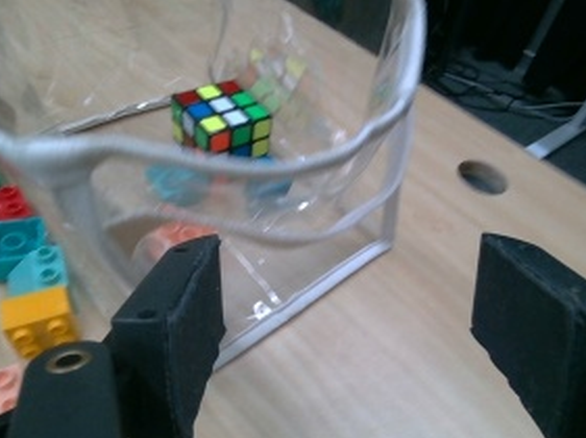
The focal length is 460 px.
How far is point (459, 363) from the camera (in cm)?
29.5
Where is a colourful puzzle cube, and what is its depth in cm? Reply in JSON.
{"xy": [220, 117], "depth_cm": 32.8}
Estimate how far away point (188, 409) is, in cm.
7.2
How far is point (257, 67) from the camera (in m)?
0.35
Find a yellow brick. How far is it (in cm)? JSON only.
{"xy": [38, 328], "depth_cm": 23.4}
